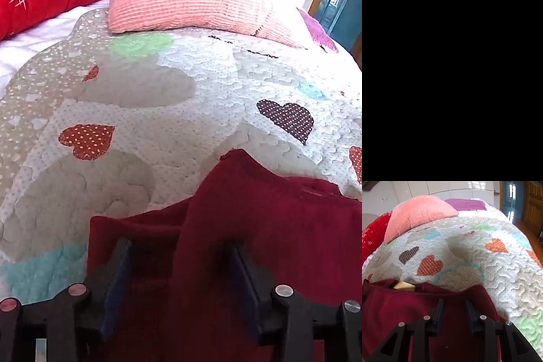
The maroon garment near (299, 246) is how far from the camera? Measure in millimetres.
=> 134 mm
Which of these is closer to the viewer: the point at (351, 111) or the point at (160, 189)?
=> the point at (160, 189)
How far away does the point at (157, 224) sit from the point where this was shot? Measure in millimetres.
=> 134 mm
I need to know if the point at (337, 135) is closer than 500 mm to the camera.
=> yes
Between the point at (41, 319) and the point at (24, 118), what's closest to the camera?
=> the point at (41, 319)
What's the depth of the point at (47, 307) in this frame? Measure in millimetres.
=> 67 mm
